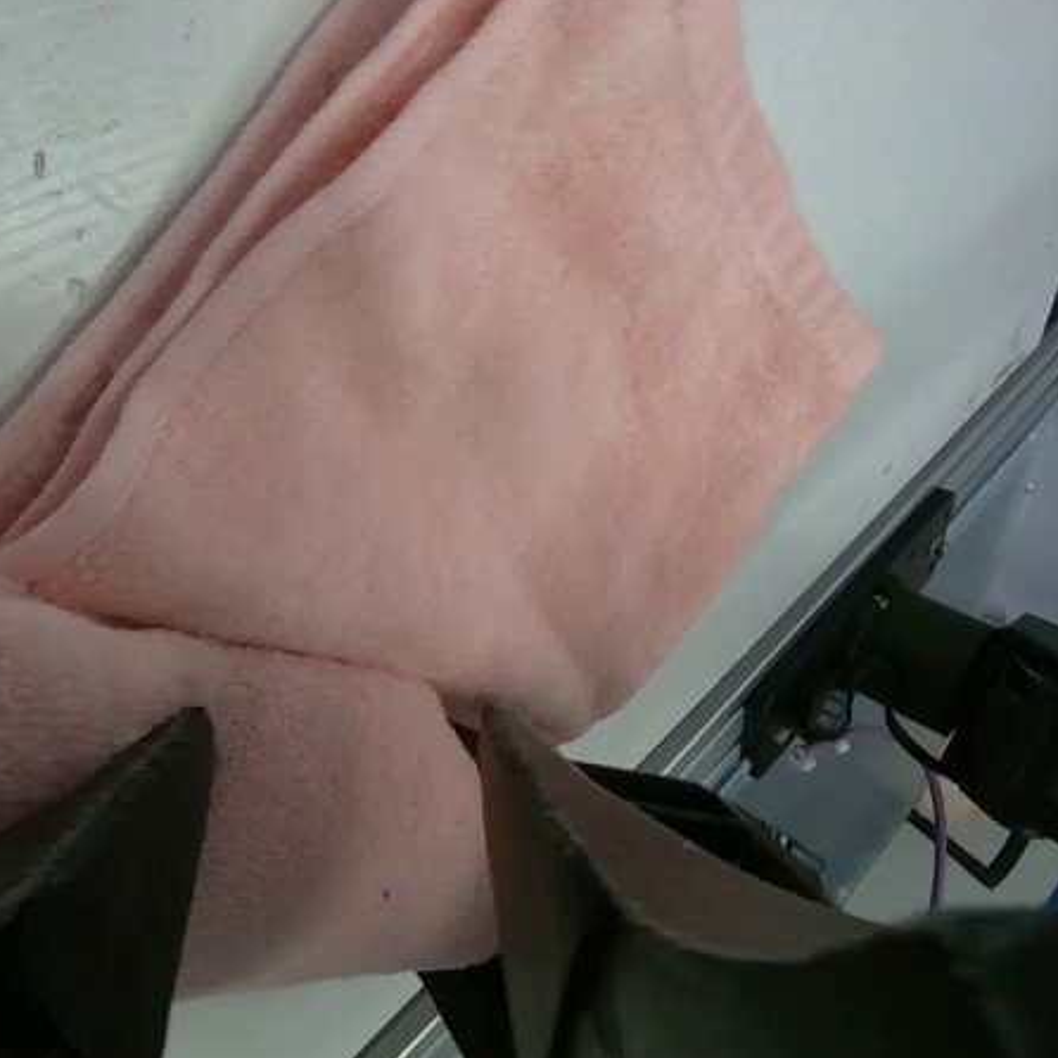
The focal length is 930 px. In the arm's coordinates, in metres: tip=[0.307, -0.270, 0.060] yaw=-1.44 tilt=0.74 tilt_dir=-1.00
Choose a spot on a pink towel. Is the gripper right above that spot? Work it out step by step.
Pink towel: pixel (456, 390)
Spot straight below the gripper: (273, 656)
Error right in the image ≈ 0.062 m
Error up in the image ≈ 0.028 m
Image right, in the arm's axes = (cos(yaw), sin(yaw)) = (cos(-1.44), sin(-1.44)) = (0.130, -0.991)
Image up, in the arm's axes = (-sin(yaw), cos(yaw)) = (0.991, 0.130)
Move = error right * image right + error up * image up = 0.062 * (0.130, -0.991) + 0.028 * (0.991, 0.130) = (0.036, -0.058) m
Goal = tip + move = (0.307, -0.270) + (0.036, -0.058) = (0.343, -0.328) m
Distance to move = sqrt(0.036^2 + (-0.058)^2) = 0.068 m
Lined up (within 0.02 m)? 0.068 >= 0.02, so no
